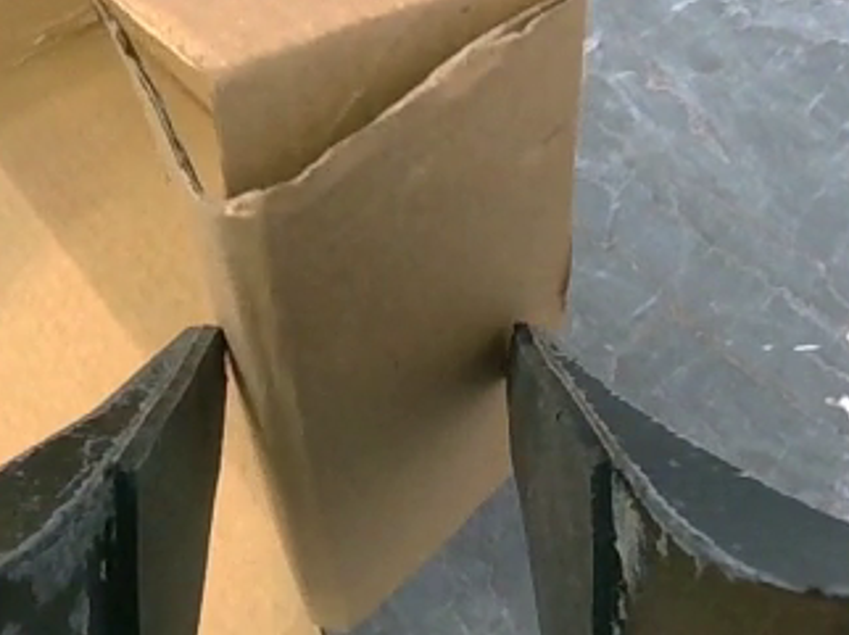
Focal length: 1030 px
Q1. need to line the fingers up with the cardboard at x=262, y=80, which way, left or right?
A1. left

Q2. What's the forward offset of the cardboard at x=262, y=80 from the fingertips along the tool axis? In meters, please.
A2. 0.008 meters

